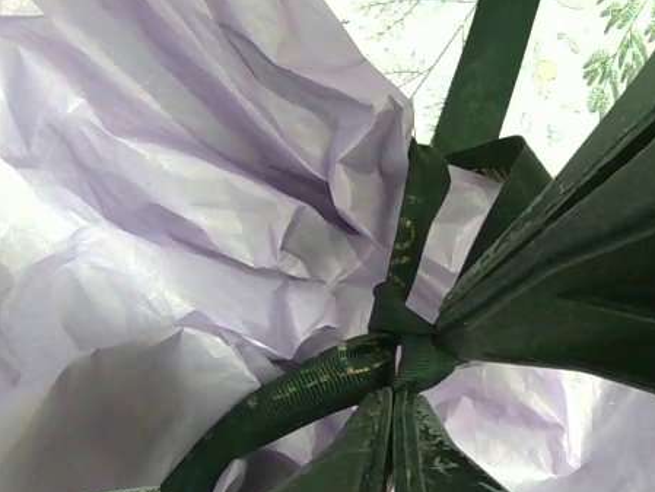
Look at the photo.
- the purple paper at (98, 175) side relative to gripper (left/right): left
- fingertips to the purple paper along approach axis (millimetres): 52
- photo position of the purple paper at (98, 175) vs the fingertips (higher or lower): higher
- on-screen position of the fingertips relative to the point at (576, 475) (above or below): above
